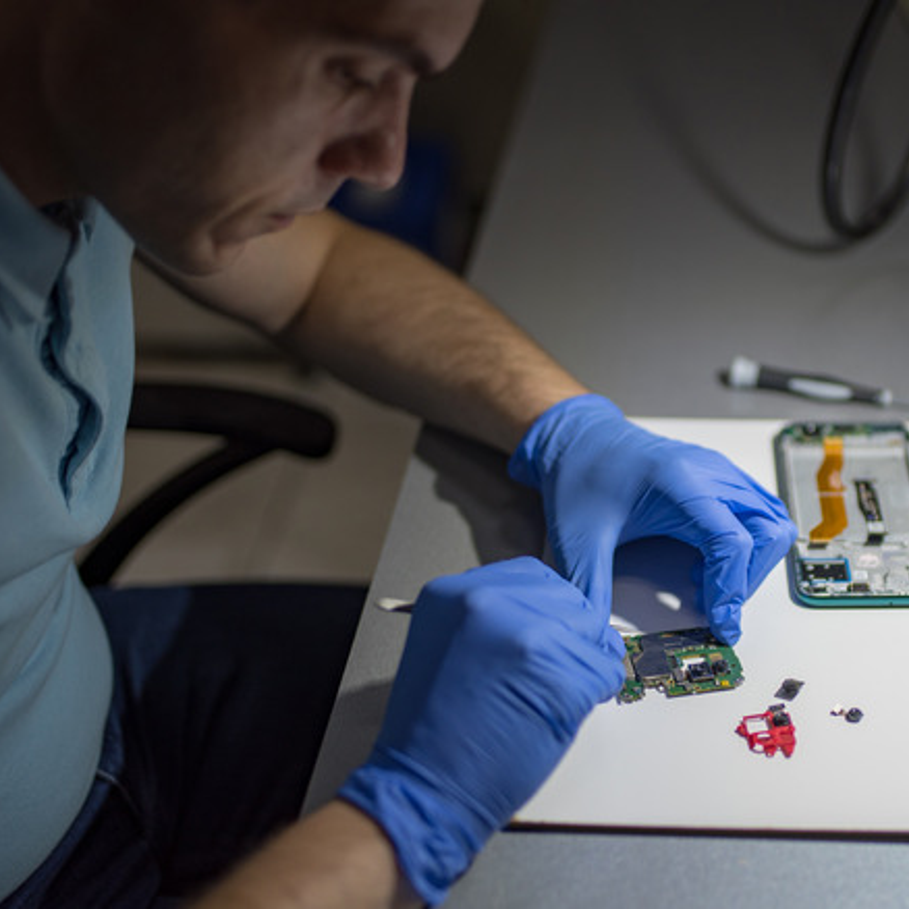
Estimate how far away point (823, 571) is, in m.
0.89
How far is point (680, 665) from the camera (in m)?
0.82
